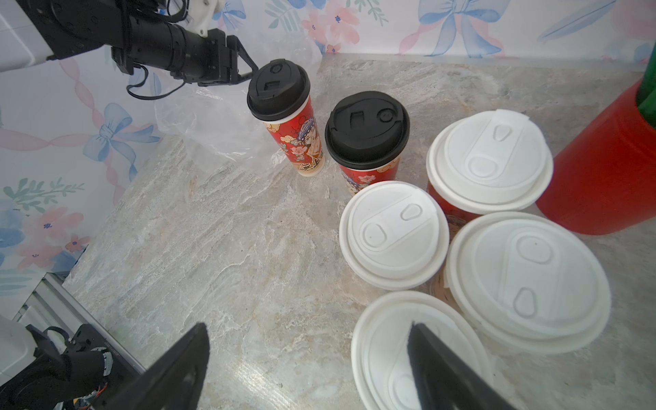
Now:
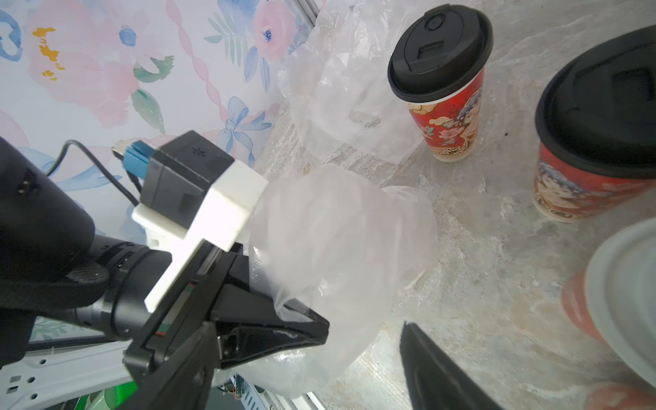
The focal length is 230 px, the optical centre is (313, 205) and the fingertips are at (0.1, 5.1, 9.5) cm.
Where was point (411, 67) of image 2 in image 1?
[259, 94]
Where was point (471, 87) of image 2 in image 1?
[302, 116]
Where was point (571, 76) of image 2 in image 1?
[334, 111]
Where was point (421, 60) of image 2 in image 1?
[265, 91]
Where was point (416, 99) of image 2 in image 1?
[264, 118]
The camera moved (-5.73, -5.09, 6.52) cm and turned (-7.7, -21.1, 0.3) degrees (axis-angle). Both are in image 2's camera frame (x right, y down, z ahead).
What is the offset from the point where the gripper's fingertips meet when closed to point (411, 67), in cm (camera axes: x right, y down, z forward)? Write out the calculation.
In image 1: (259, 94)
Lens distortion: small
With the camera's turn undone = (259, 94) rotated by (7.7, 21.1, -0.3) degrees = (343, 55)
Parallax in x = 343 - 411 = -68 px
Pixels from centre = 343 - 313 = 30 px
Depth = (focal length * move right - pixels from centre * move ahead) / parallax = (230 * (-5.73) - 30 * 6.52) / (-68) = (-1317.9 - 195.6) / (-68) = -1513.5 / (-68) = 22.3 cm
Right of the camera ~ 9.6 cm
Down from the camera ~ -12.5 cm
Offset = (right, down, depth) - fingertips = (9.6, -12.5, 22.3) - (0.1, 5.1, 9.5) = (9.5, -17.6, 12.8) cm
Between the fingers? no
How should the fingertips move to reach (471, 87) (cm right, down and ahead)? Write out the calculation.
In image 1: (302, 116)
Lens distortion: small
With the camera's turn undone = (302, 116) rotated by (7.7, 21.1, -0.3) degrees = (391, 72)
Parallax in x = 391 - 471 = -80 px
Pixels from centre = 391 - 313 = 78 px
Depth = (focal length * move right - pixels from centre * move ahead) / parallax = (230 * (-5.73) - 78 * 6.52) / (-80) = (-1317.9 - 508.56) / (-80) = -1826.46 / (-80) = 22.8 cm
Right of the camera ~ 15.7 cm
Down from the camera ~ -11.0 cm
Offset = (right, down, depth) - fingertips = (15.7, -11.0, 22.8) - (0.1, 5.1, 9.5) = (15.6, -16.1, 13.3) cm
Between the fingers? no
